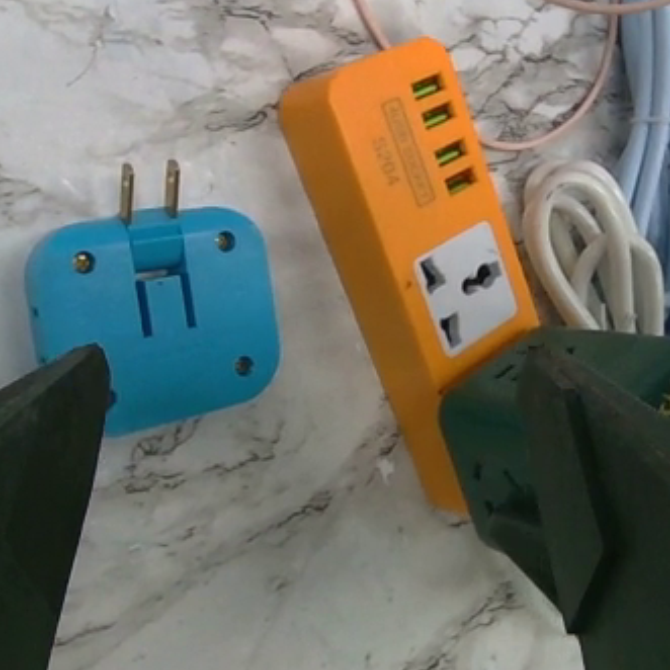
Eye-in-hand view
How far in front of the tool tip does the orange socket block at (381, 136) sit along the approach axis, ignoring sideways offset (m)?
About 0.099 meters along the axis.
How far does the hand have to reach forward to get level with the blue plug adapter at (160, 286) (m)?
0.052 meters more.
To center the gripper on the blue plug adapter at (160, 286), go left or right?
Left, judging by the image.
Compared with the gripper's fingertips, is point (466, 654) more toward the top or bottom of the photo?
Point (466, 654) is nearer the bottom of the photo than the gripper's fingertips.
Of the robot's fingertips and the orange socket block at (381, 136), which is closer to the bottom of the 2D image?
The robot's fingertips are nearer the bottom of the 2D image than the orange socket block at (381, 136).
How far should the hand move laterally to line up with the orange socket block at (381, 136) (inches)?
0.6 inches right.
